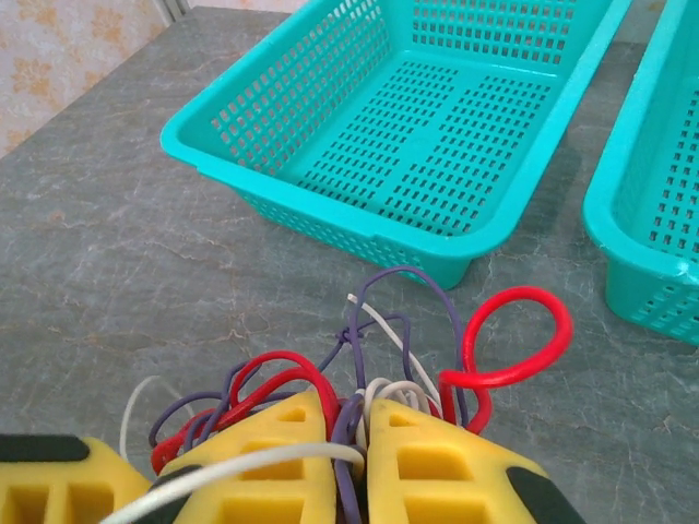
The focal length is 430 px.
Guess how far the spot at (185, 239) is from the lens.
0.39 m
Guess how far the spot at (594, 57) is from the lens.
0.28 m
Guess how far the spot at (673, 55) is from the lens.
0.29 m
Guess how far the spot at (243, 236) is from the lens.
0.38 m
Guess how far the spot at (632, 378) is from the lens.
0.26 m
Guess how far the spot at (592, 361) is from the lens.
0.27 m
